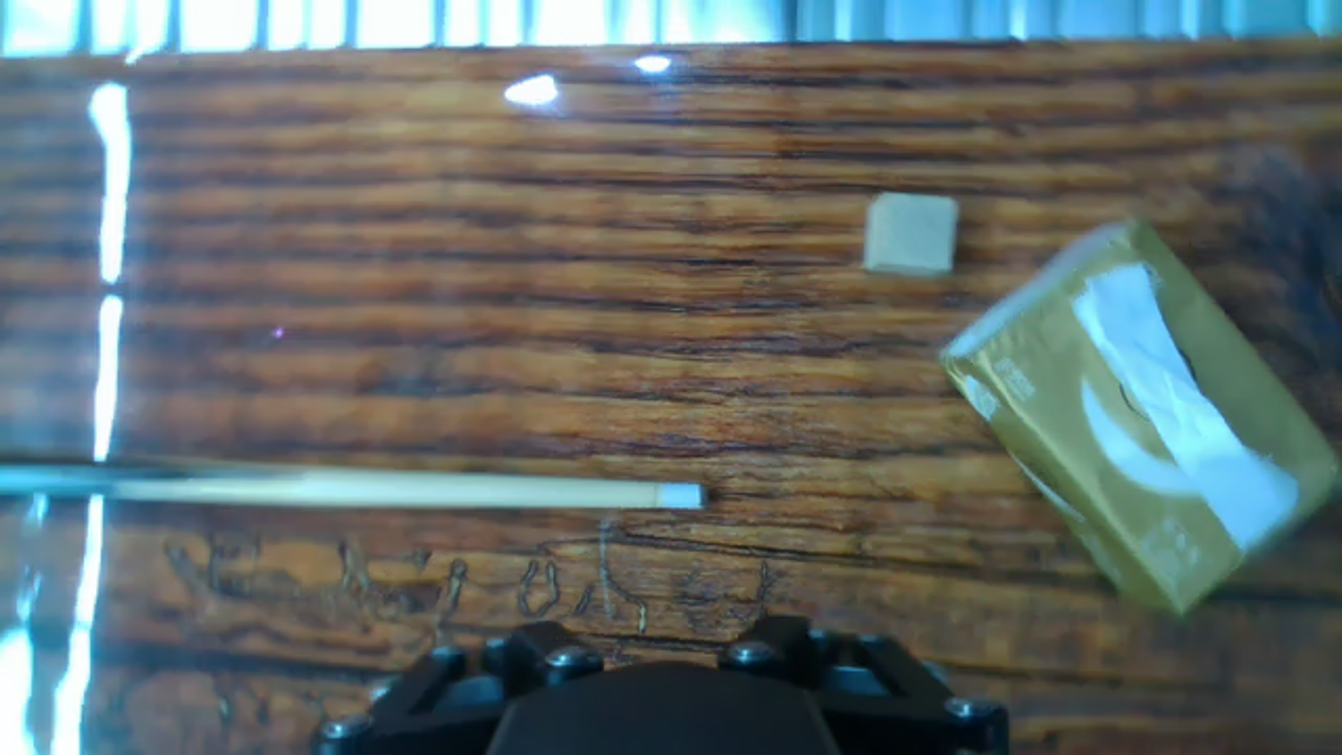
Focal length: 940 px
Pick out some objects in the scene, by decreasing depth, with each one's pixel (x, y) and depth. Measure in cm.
- wooden stick: [193, 481]; 42.3 cm
- beige cube: [908, 233]; 40.2 cm
- gold tissue pack: [1116, 382]; 37.3 cm

